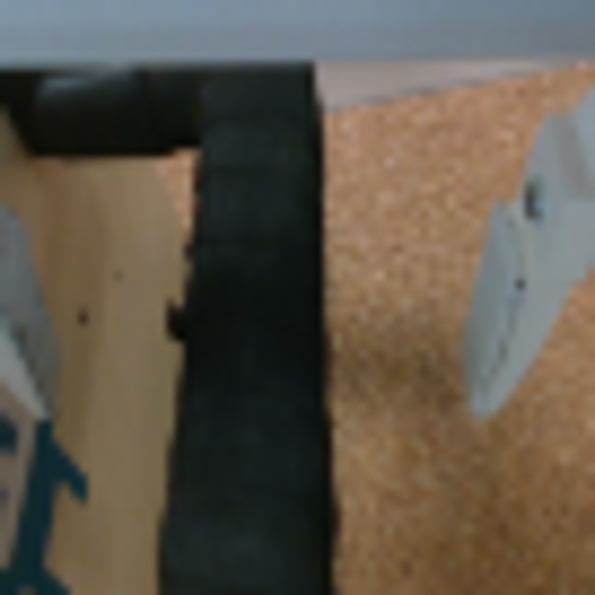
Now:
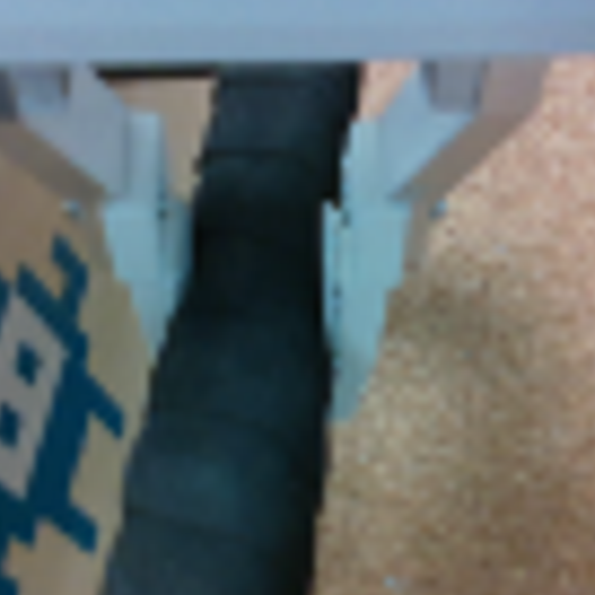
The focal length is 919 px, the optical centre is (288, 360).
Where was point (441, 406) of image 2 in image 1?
out of view
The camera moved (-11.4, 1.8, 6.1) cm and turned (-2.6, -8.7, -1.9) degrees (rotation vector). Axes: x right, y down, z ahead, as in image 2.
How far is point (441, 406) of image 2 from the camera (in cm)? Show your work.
In image 1: out of view, so can't triangulate
Estimated depth ≈ 31.2 cm
